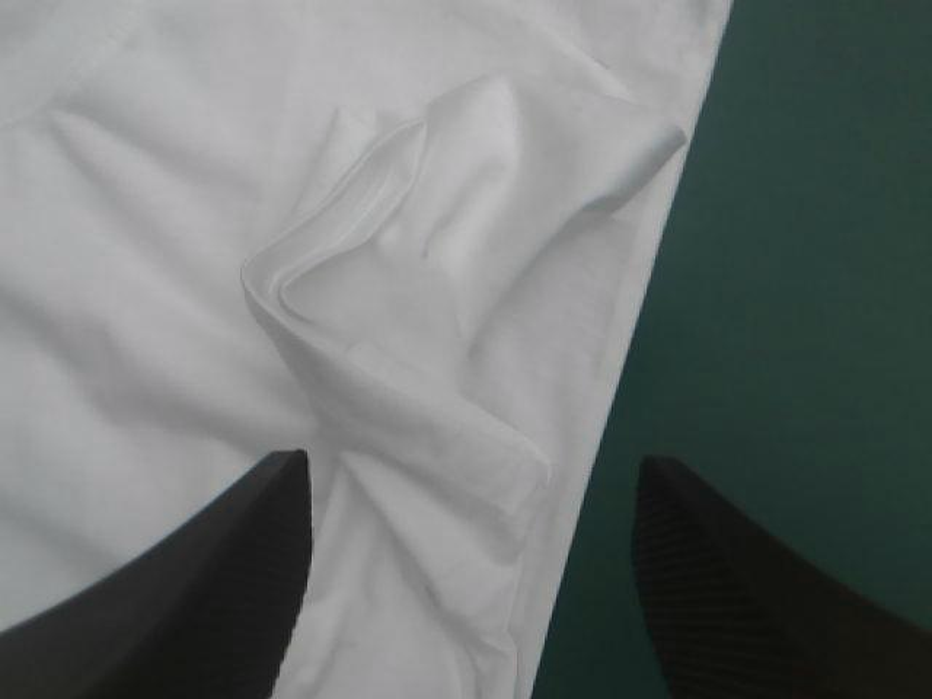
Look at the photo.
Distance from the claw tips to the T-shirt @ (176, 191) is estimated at 18 cm.
